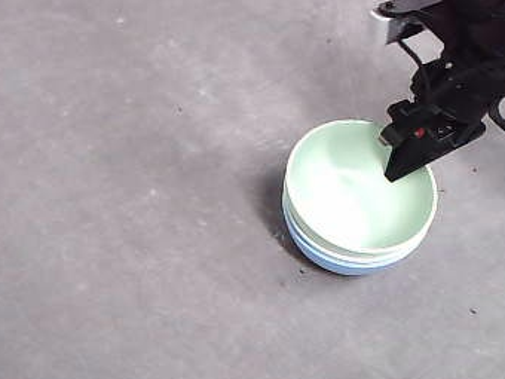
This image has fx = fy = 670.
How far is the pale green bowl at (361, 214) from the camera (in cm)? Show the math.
Actual span ≈ 14.1 cm
Edges: (298, 142), (418, 241)
Span in the image = √((418 - 298)² + (241 - 142)²) = 156 px
Depth = focal length × actual span / span in the image = 670 × 14.1 / 156 = 60.6 cm
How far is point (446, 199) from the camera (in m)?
0.723
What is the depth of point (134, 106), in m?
0.746
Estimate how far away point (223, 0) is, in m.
0.873
